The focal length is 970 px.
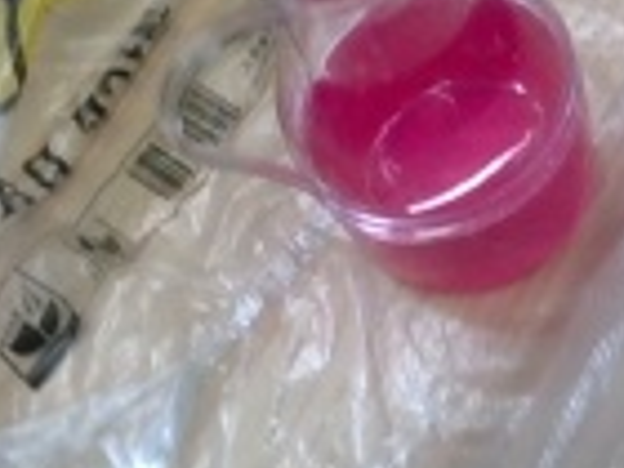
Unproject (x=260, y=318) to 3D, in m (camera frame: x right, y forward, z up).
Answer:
(-0.013, 0.248, -0.022)

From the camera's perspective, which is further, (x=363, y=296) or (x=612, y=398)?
(x=363, y=296)

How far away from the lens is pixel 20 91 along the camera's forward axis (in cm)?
25.9

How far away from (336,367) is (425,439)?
1.14 inches

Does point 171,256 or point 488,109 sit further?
point 171,256

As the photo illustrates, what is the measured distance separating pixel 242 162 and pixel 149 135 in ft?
0.11

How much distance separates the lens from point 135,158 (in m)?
0.29

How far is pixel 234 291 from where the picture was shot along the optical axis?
0.25 metres

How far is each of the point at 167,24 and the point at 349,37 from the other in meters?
0.15

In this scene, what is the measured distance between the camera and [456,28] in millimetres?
171

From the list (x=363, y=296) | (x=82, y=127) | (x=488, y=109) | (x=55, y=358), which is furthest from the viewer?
(x=82, y=127)

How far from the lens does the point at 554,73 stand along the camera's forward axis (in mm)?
192

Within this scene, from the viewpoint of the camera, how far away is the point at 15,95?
0.26m

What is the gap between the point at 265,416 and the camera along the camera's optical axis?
237mm

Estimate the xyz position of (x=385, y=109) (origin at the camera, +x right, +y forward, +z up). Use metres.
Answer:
(0.014, 0.181, 0.023)

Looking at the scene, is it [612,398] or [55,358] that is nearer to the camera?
[612,398]

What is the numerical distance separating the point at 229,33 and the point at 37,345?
107 millimetres

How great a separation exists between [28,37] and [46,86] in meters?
0.03

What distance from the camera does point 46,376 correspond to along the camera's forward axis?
264mm

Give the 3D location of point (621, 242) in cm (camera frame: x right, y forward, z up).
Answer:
(7.1, 22.1, -0.2)

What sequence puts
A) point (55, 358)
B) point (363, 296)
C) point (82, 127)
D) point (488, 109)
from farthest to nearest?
point (82, 127) > point (55, 358) > point (363, 296) > point (488, 109)

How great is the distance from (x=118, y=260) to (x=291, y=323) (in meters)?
0.06

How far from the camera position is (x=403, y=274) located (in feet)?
0.75
